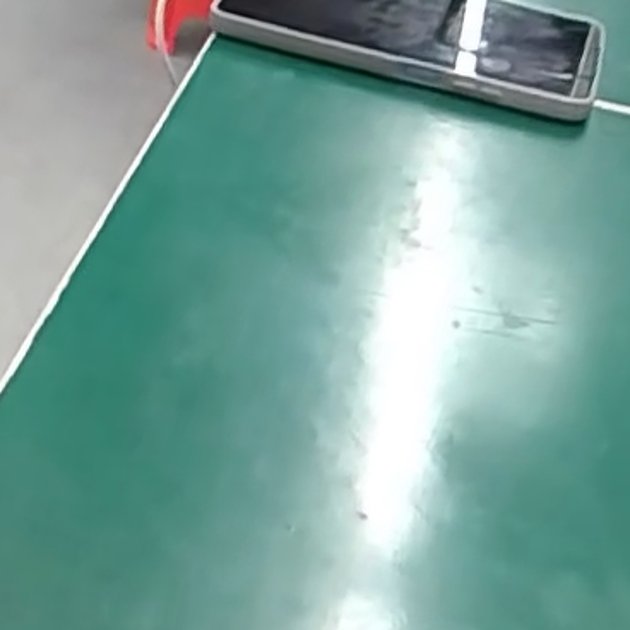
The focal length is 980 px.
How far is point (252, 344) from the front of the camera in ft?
0.979

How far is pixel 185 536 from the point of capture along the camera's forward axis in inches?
9.87

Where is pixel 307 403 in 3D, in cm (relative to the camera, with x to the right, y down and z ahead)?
(-0.2, 2.5, 28.3)

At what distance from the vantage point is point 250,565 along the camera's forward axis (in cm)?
24.7

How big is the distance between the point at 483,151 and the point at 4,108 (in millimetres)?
1265

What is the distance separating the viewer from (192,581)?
0.242 metres

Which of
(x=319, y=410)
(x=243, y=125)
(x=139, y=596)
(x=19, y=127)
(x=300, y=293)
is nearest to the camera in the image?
(x=139, y=596)

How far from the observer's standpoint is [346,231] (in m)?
0.341

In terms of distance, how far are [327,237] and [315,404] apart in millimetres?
76

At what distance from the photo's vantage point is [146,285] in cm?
31.1

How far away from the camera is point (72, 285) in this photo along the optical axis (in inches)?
12.10

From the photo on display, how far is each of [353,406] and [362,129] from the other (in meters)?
0.143

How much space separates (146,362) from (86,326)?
23mm

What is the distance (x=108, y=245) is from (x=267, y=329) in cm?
6.2

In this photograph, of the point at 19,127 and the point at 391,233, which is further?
the point at 19,127

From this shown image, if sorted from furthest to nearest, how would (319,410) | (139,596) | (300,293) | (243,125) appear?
(243,125), (300,293), (319,410), (139,596)

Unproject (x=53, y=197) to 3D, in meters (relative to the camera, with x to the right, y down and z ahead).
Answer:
(-0.381, -0.171, 1.400)

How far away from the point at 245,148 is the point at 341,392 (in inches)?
4.89

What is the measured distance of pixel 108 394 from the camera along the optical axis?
0.282 m

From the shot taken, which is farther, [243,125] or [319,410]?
[243,125]

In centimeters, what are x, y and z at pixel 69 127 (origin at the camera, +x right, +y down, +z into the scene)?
(-37.0, -28.2, 144.2)

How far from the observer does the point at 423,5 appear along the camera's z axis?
1.474 feet

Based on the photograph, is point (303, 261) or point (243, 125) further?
point (243, 125)
